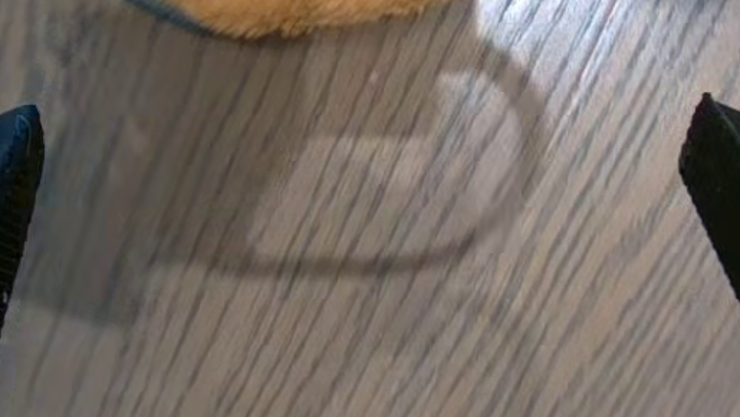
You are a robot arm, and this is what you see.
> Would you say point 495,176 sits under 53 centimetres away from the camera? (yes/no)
yes
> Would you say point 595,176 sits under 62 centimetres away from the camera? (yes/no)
yes
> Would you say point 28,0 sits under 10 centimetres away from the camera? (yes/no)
no
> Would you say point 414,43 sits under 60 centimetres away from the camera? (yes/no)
yes
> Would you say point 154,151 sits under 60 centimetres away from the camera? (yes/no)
yes
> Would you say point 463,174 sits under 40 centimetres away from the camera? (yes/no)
yes
